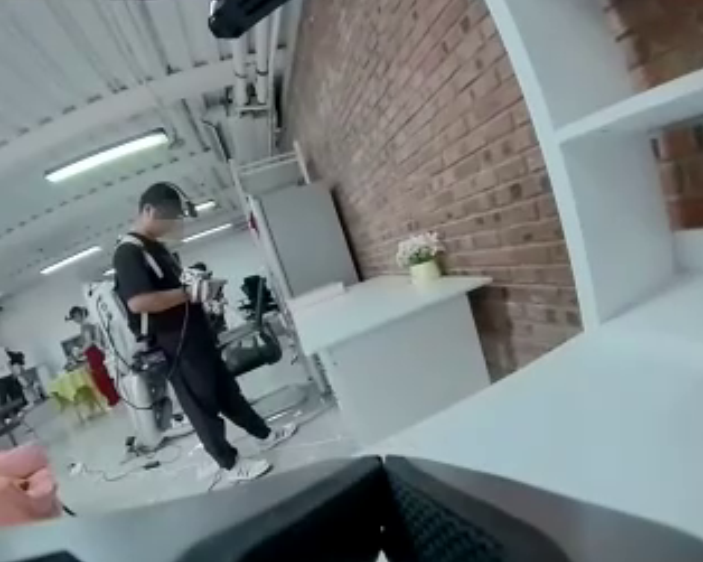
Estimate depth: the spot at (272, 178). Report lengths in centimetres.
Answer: Roughly 306 cm
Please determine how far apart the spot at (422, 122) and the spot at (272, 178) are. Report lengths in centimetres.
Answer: Roughly 222 cm
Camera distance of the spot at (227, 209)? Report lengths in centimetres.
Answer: Roughly 440 cm
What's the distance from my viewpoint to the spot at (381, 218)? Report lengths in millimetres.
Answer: Roughly 1778 mm
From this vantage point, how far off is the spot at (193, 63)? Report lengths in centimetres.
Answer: Roughly 251 cm
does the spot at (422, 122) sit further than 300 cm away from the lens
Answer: No
